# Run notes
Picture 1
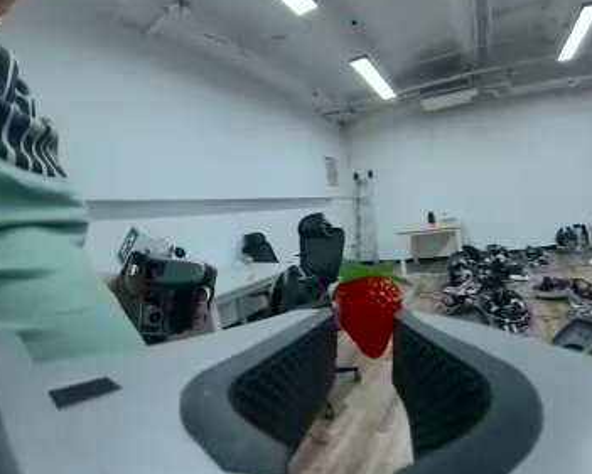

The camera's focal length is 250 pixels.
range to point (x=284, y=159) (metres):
3.56
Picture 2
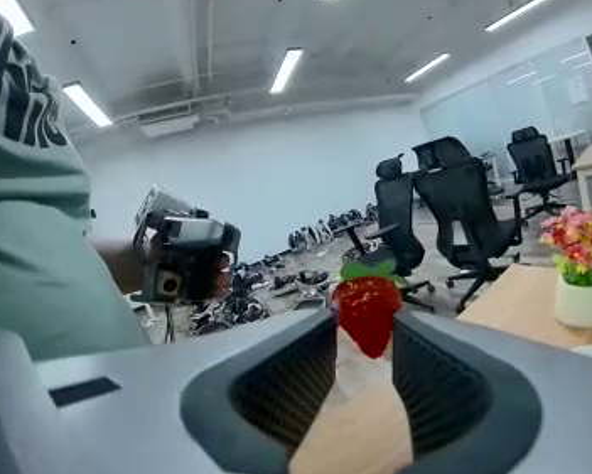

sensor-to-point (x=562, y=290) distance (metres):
0.27
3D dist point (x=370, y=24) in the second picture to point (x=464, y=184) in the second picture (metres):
4.05
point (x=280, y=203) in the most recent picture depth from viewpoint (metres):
5.01
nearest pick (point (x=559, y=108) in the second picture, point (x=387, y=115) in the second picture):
point (x=559, y=108) in the second picture
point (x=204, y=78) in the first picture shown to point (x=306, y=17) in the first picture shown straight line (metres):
1.30
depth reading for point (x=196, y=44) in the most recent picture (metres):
2.98
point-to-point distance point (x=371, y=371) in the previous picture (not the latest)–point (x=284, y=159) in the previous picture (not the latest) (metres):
2.85
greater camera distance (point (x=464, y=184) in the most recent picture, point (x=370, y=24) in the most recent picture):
point (x=370, y=24) in the most recent picture
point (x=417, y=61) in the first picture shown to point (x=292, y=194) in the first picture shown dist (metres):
2.85
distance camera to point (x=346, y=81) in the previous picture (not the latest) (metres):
3.63
